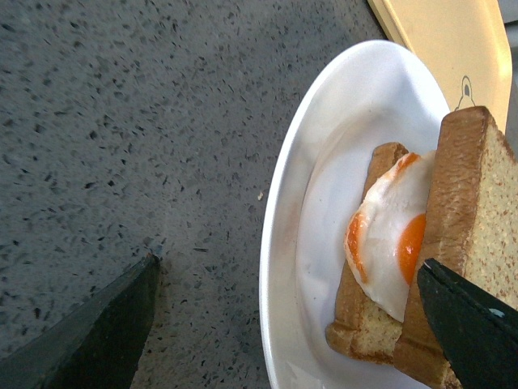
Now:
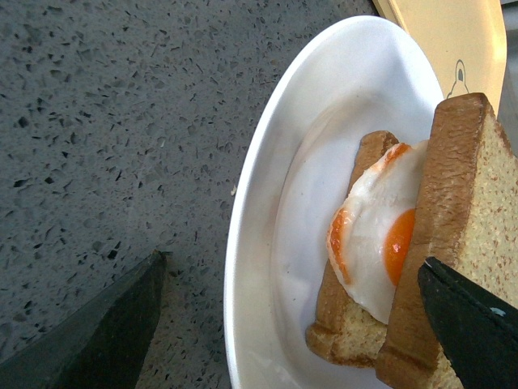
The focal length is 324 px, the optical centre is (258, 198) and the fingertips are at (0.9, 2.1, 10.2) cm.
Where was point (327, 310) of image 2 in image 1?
[345, 309]
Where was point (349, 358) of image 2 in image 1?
[367, 354]
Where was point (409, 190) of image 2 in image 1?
[419, 196]
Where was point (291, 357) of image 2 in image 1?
[314, 351]
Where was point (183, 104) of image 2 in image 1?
[217, 120]
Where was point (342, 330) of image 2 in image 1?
[361, 327]
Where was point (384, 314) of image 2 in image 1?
[399, 312]
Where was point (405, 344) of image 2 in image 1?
[421, 334]
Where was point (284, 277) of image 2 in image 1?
[305, 277]
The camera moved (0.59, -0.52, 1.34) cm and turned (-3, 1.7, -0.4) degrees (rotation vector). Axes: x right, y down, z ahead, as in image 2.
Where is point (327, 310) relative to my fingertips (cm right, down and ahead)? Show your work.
Same point in image 1: (345, 309)
Lens distortion: small
With the camera's turn undone = (345, 309) rotated by (3, -1.7, 0.4) degrees = (333, 290)
Parallax in y = 290 - 310 = -20 px
Pixels from centre = 290 - 198 = 92 px
Depth = (focal length × move down - pixels from centre × move ahead) / parallax = (324 × (-0.52) - 92 × 1.34) / (-20) = (-168.48 - 123.28) / (-20) = -291.76 / (-20) = 14.6 cm
Right of the camera = (x - centre x) × depth / focal length = (327 - 258) × 14.6 / 324 = 3.1 cm
Down from the camera = (y - centre y) × depth / focal length = (310 - 198) × 14.6 / 324 = 5.0 cm
Offset = (right, down, depth) - fingertips = (3.1, 5.0, 14.6) - (0.9, 2.1, 10.2) = (2.2, 2.9, 4.4) cm
If I closed now, would that point be between the fingertips? no
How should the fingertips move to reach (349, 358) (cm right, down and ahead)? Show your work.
Same point in image 1: (367, 354)
Lens distortion: small
With the camera's turn undone = (367, 354) rotated by (3, -1.7, 0.4) degrees = (353, 333)
Parallax in y = 333 - 358 = -25 px
Pixels from centre = 333 - 198 = 135 px
Depth = (focal length × move down - pixels from centre × move ahead) / parallax = (324 × (-0.52) - 135 × 1.34) / (-25) = (-168.48 - 180.9) / (-25) = -349.38 / (-25) = 14.0 cm
Right of the camera = (x - centre x) × depth / focal length = (349 - 258) × 14.0 / 324 = 3.9 cm
Down from the camera = (y - centre y) × depth / focal length = (358 - 198) × 14.0 / 324 = 6.9 cm
Offset = (right, down, depth) - fingertips = (3.9, 6.9, 14.0) - (0.9, 2.1, 10.2) = (3.0, 4.8, 3.8) cm
If I closed now, would that point be between the fingertips? no
